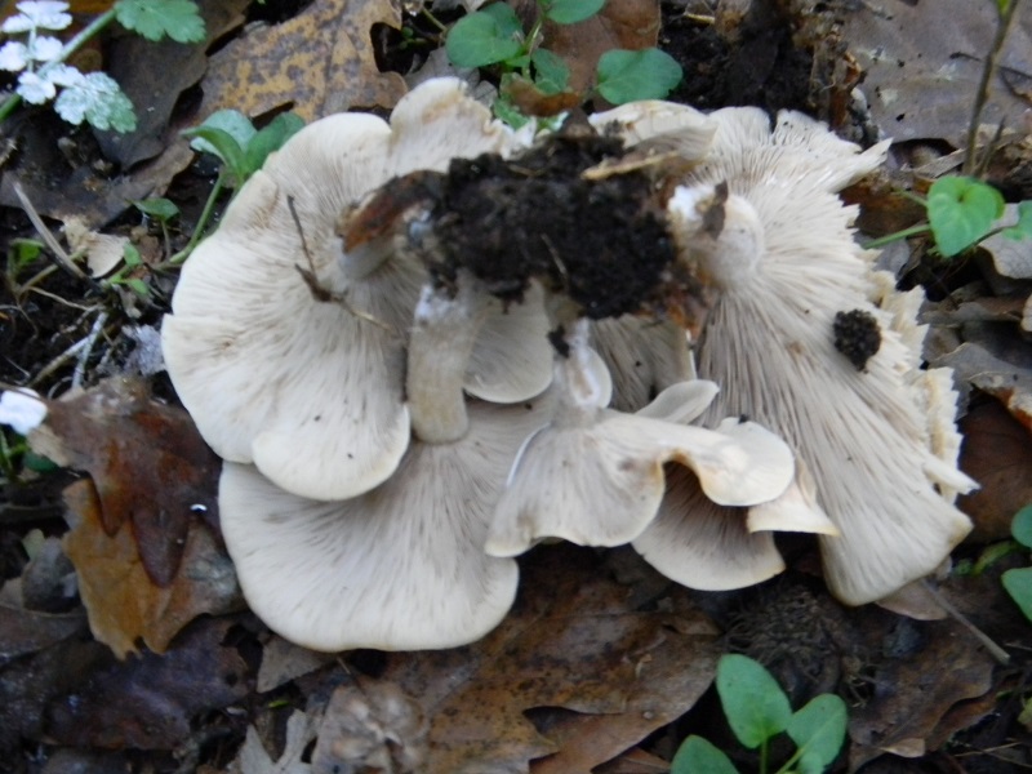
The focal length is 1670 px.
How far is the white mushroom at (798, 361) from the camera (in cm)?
52.3
